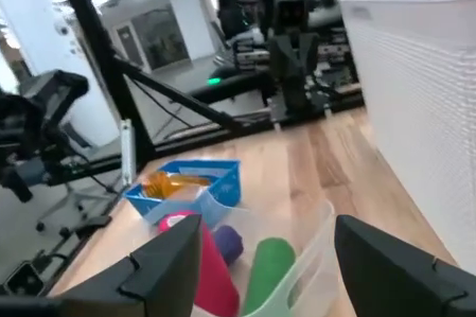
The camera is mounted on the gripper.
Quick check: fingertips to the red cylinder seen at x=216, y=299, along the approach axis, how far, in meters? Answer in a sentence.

Projected onto the approach axis, the distance from the fingertips to the red cylinder seen at x=216, y=299 comes to 0.133 meters.

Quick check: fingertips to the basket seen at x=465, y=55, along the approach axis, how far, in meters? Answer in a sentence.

Projected onto the approach axis, the distance from the fingertips to the basket seen at x=465, y=55 comes to 0.085 meters.

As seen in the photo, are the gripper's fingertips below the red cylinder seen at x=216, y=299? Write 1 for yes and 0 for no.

0.

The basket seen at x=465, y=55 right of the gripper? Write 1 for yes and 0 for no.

1

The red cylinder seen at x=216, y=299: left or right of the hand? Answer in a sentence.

The red cylinder seen at x=216, y=299 is positioned to the gripper's left.

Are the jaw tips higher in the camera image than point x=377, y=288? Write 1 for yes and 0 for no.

1.

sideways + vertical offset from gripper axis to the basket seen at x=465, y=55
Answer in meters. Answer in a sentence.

To line the gripper up with the basket seen at x=465, y=55 in its own frame, it should move 0.104 meters to the right and 0.049 meters up.

